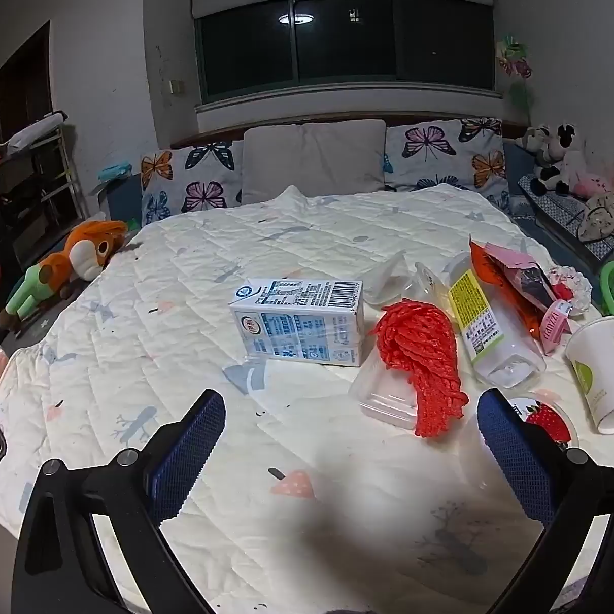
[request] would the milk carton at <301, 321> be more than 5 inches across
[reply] nope
